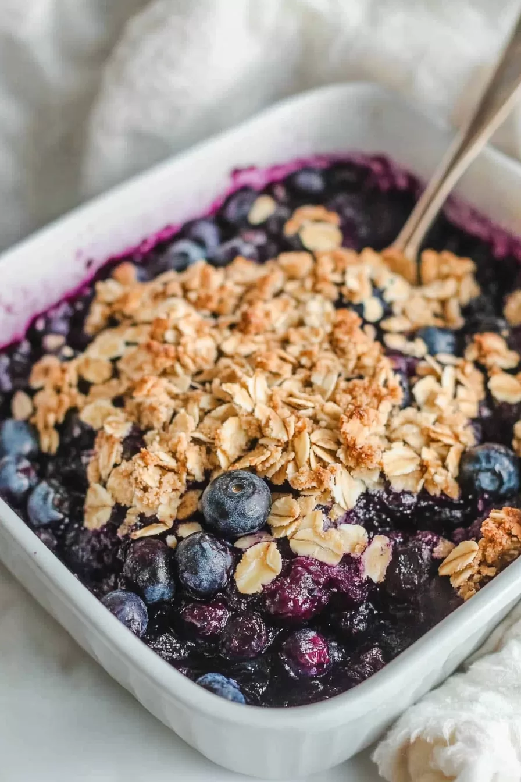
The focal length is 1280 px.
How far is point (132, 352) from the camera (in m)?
0.34
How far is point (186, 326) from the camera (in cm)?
33.3
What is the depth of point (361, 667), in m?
0.29
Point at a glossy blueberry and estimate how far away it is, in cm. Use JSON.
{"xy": [236, 503], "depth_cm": 29.3}
